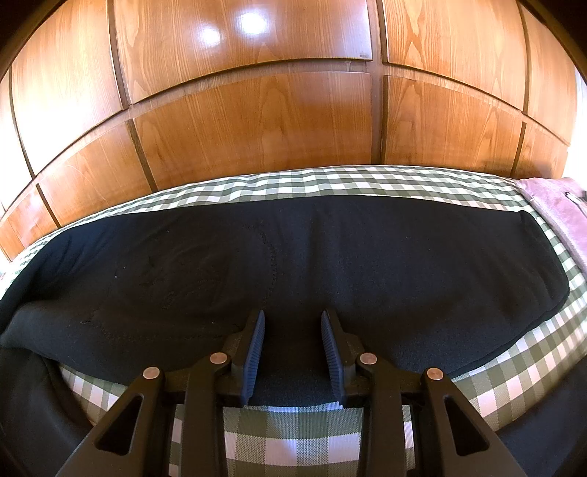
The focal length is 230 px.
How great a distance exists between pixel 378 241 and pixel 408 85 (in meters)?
0.274

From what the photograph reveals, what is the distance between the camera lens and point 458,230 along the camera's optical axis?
16.8cm

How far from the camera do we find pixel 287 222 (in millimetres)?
179

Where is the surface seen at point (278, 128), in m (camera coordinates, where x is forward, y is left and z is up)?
(0.290, 0.019, 0.183)

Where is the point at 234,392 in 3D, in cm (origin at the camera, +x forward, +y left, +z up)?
(6.5, 1.9, -4.6)

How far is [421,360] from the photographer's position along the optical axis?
3.87 inches

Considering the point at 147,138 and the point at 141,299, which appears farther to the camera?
the point at 147,138

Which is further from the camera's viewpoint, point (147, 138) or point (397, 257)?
point (147, 138)

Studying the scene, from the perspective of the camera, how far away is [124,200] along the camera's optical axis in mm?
345

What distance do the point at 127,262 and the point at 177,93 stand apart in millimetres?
248

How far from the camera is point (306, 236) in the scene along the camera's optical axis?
0.550 ft

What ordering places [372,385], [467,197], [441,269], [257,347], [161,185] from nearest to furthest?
[372,385]
[257,347]
[441,269]
[467,197]
[161,185]

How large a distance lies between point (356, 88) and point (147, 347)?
371 mm

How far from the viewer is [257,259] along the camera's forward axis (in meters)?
0.159

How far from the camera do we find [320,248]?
0.519ft

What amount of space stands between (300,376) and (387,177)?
246mm

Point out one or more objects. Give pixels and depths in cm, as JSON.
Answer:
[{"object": "green-check bed", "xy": [293, 440], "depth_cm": 8.1}]

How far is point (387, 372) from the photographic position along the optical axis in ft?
0.223
